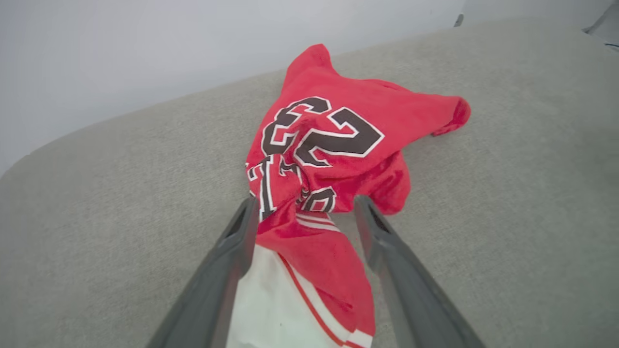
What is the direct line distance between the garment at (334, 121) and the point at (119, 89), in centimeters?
45.6 centimeters.
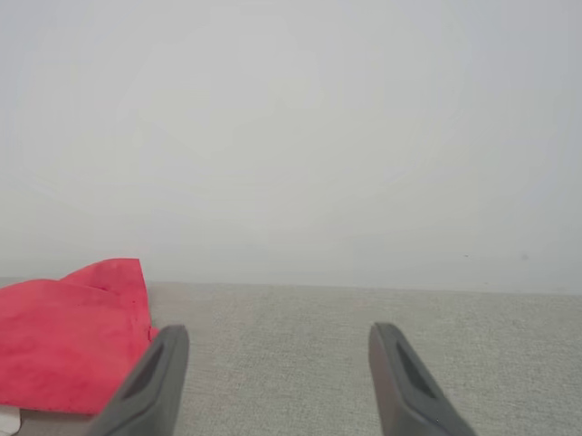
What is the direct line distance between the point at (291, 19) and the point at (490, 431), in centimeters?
42.7 centimeters.
